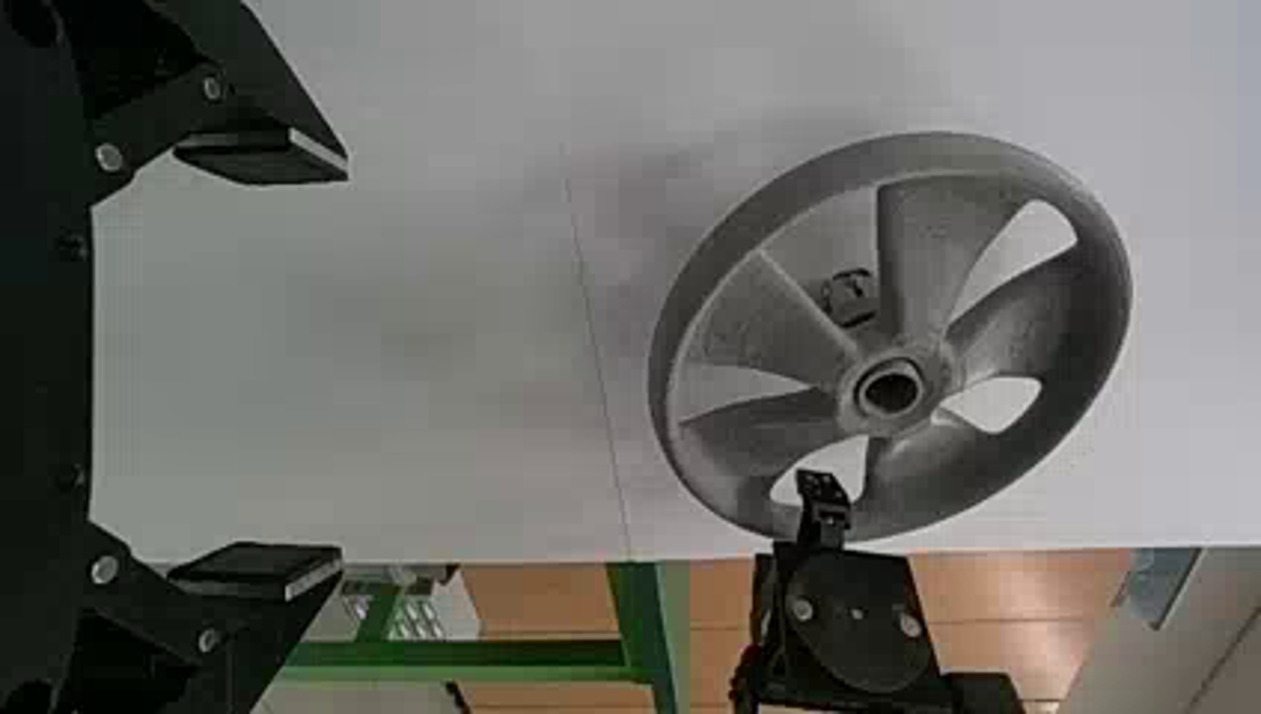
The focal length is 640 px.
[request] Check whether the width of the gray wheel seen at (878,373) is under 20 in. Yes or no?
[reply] yes
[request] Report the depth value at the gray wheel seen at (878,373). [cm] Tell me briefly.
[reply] From the lens, the gray wheel seen at (878,373) is about 37.4 cm away.
